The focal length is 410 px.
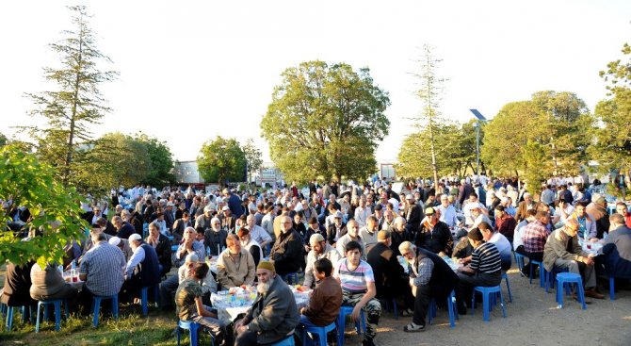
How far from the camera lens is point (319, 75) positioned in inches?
1184

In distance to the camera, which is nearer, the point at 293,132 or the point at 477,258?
the point at 477,258

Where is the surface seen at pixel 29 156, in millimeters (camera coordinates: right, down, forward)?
(-2804, -166, 3996)

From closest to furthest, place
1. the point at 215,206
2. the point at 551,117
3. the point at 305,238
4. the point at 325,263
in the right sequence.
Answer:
the point at 325,263 → the point at 305,238 → the point at 215,206 → the point at 551,117

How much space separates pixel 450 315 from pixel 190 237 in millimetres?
4372

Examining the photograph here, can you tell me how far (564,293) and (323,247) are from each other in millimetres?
4466

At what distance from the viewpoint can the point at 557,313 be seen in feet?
20.5

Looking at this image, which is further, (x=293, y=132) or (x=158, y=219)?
(x=293, y=132)

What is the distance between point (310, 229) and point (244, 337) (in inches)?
210

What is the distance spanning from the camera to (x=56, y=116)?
46.9ft

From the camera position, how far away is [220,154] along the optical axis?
198ft

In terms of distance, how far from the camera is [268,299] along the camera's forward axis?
13.8 feet

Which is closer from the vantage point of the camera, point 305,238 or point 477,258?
point 477,258

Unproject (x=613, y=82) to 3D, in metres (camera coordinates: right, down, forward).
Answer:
(13.90, -4.22, 19.00)

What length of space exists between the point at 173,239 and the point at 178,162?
58.4 m

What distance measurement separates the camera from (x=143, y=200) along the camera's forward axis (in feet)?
50.3

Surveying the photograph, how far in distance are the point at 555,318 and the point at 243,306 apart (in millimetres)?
4611

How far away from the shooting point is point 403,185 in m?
23.6

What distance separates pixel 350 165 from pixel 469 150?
108 feet

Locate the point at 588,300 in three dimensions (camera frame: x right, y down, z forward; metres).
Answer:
(4.48, 2.09, 6.70)

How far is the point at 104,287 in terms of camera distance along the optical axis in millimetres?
6160

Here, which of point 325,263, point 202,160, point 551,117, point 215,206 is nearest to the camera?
point 325,263

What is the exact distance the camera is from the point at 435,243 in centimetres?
770
